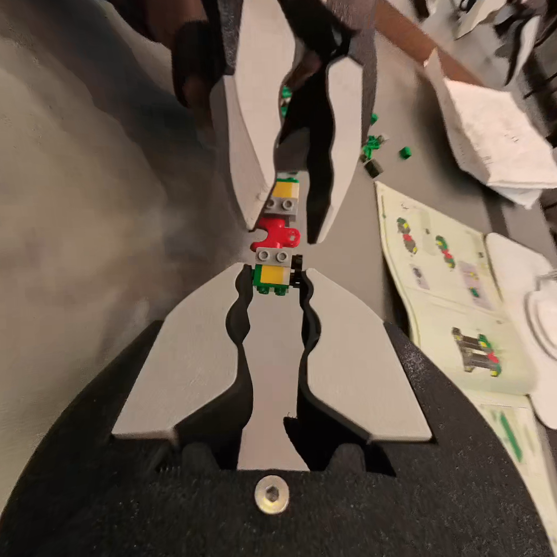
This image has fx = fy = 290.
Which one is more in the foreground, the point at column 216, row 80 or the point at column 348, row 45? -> the point at column 216, row 80
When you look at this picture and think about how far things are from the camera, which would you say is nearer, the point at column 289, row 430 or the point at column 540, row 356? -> the point at column 289, row 430
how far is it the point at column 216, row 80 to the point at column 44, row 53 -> 14.2 centimeters
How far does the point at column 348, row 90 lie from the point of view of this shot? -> 15.1 centimeters
